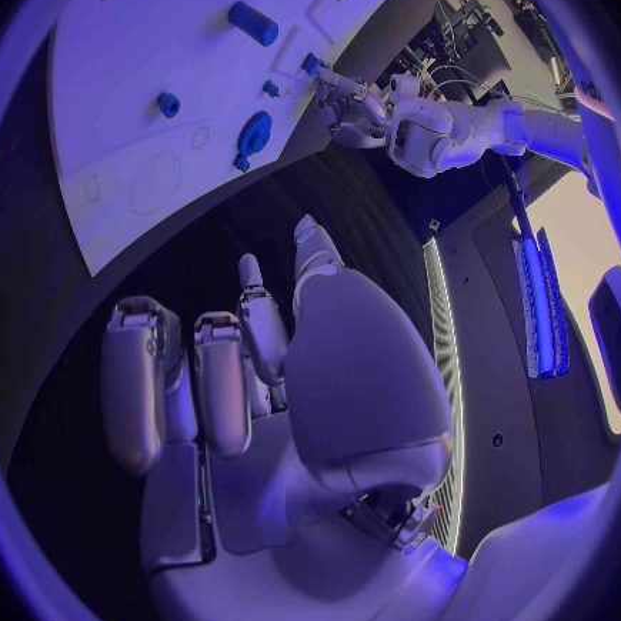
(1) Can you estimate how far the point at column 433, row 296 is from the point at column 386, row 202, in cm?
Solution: 112 cm
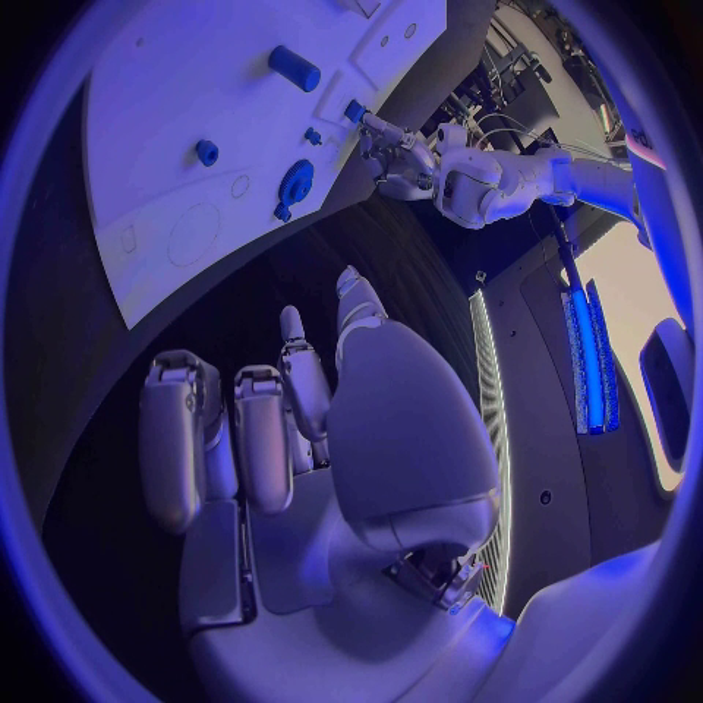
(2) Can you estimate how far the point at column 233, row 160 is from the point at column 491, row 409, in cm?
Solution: 191 cm
